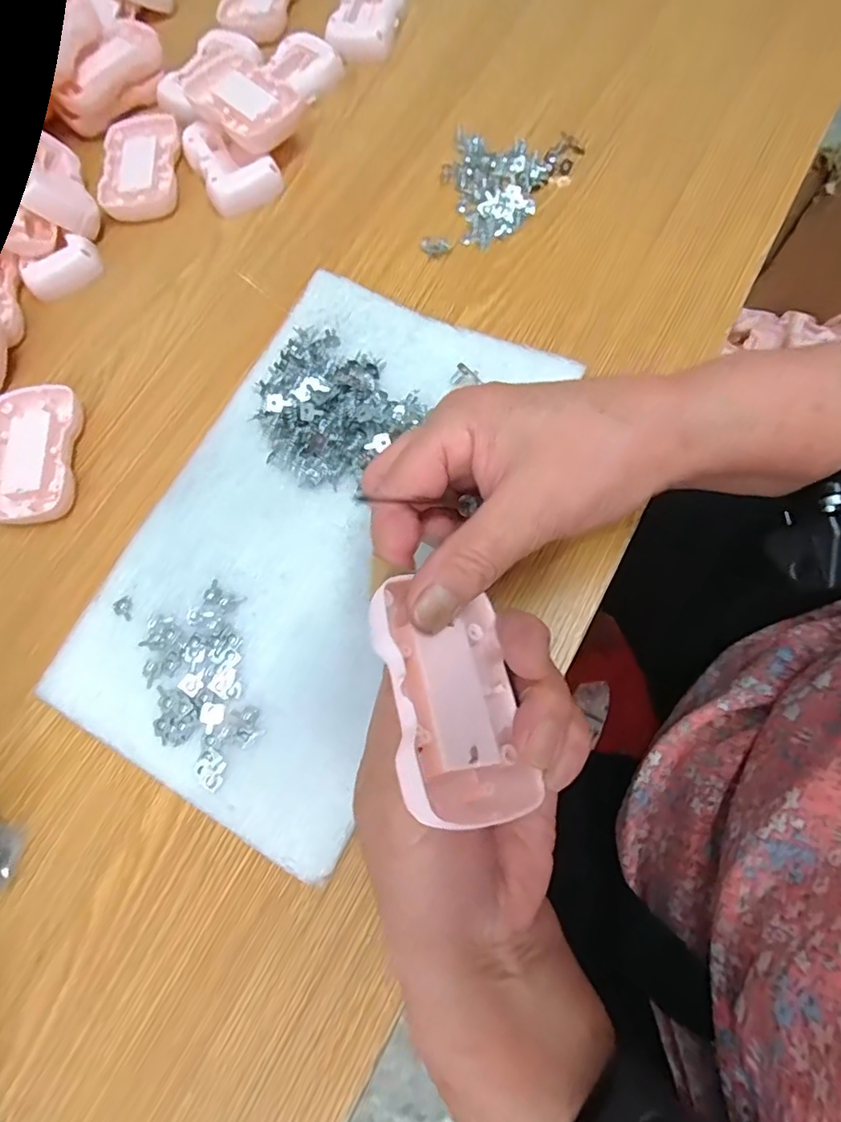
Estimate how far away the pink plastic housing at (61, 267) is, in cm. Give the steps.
Edges: (28, 291), (95, 246)
Real size ≈ 5.7 cm
Size in pixels = √((95 − 28)² + (291 − 246)²) = 81 px
Focal length ≈ 550 px
Distance = focal length × real size / size in pixels = 550 × 5.7 / 81 = 38.7 cm
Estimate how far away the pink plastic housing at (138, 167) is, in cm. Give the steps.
Edges: (140, 113), (140, 222)
Real size ≈ 8.3 cm
Size in pixels = 222 − 113 = 109 px
Distance = focal length × real size / size in pixels = 550 × 8.3 / 109 = 41.9 cm
